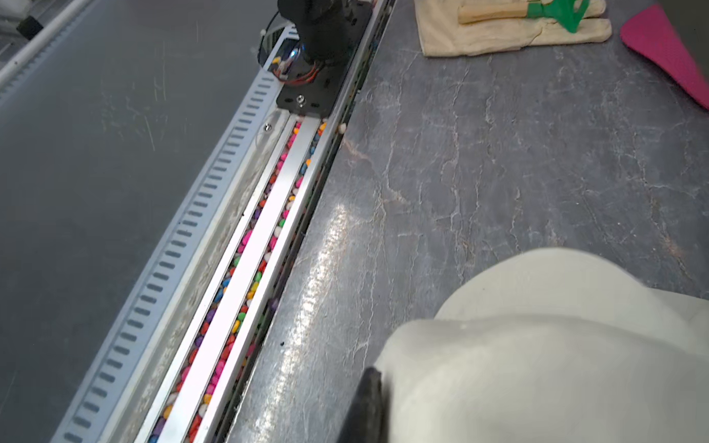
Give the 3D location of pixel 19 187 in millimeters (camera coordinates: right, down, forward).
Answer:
(-396, -40, 450)

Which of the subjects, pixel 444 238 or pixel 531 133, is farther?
pixel 531 133

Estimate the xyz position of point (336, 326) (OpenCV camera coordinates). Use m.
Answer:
(-0.014, 0.087, 0.323)

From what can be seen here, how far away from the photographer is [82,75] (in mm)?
519

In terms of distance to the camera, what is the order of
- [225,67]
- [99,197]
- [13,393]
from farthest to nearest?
[225,67]
[99,197]
[13,393]

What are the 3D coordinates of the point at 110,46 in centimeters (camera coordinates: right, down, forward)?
(-36.3, -24.6, 53.7)

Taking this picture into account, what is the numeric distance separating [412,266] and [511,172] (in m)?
0.143

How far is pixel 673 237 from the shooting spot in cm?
29.7

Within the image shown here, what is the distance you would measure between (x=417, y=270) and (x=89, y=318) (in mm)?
322

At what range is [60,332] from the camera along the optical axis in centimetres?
36.8

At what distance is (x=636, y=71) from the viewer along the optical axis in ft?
1.226

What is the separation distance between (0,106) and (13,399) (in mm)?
386

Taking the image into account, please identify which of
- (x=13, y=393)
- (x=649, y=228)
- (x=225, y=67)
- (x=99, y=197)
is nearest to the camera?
(x=649, y=228)

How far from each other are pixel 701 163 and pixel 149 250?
580 mm

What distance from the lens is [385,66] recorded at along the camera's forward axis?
0.439 meters

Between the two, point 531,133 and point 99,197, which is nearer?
point 531,133

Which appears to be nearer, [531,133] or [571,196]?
[571,196]

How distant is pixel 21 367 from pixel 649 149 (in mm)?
649

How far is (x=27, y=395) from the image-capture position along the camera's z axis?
1.145ft

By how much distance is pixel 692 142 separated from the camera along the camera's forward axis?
0.329 metres

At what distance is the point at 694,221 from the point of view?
0.981 feet

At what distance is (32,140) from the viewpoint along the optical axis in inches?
18.88

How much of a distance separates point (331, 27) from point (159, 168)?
25.8 centimetres
